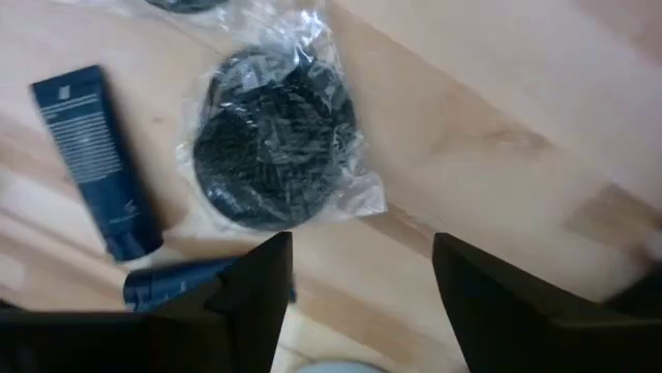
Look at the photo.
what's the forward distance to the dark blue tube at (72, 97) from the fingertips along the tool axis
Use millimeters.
75 mm
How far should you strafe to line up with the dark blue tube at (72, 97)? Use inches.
5.5 in to the left
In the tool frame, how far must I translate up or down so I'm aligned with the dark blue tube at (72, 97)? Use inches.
1.6 in up
